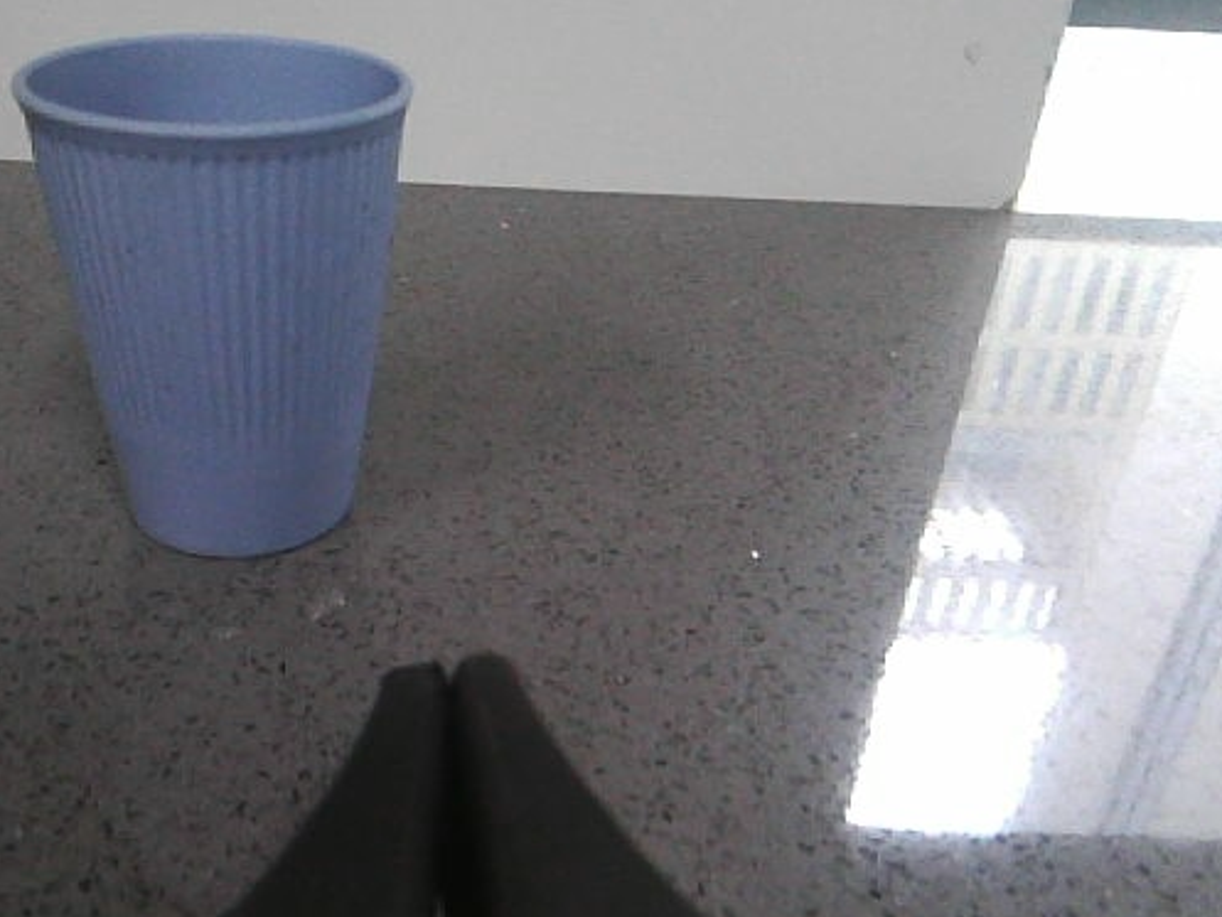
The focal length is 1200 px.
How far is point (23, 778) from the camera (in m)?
0.225
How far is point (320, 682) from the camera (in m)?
0.252
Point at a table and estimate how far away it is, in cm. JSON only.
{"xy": [699, 574], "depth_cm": 29.1}
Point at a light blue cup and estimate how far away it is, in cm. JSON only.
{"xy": [210, 291], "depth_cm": 24.6}
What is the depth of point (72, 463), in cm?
32.6
